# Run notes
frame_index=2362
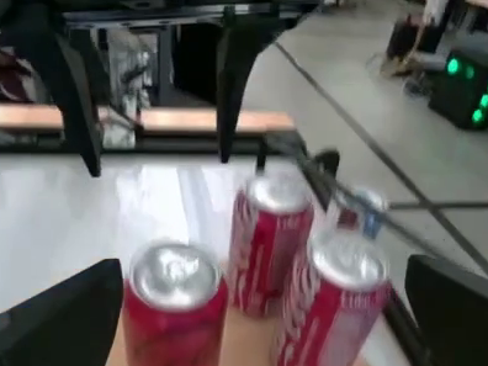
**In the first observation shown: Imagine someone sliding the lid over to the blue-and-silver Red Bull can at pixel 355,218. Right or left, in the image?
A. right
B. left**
A. right

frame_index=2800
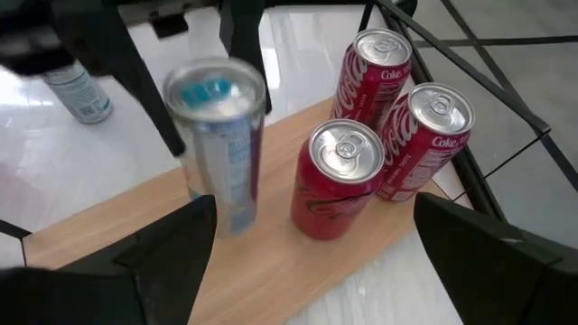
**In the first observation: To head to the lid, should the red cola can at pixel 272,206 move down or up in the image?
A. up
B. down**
B. down

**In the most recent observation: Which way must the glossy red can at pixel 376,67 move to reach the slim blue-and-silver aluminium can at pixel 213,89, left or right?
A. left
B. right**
A. left

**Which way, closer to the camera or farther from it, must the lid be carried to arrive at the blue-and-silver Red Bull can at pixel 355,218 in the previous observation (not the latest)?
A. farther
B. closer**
A. farther

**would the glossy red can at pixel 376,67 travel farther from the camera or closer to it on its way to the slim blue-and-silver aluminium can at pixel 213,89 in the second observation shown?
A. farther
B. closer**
B. closer

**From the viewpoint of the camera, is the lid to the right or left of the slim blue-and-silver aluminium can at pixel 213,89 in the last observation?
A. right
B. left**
A. right

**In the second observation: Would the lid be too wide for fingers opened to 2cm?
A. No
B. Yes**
B. Yes

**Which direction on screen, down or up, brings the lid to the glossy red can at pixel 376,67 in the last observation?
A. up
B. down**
A. up

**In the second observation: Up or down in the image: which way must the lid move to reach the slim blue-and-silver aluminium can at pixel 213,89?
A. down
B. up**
B. up

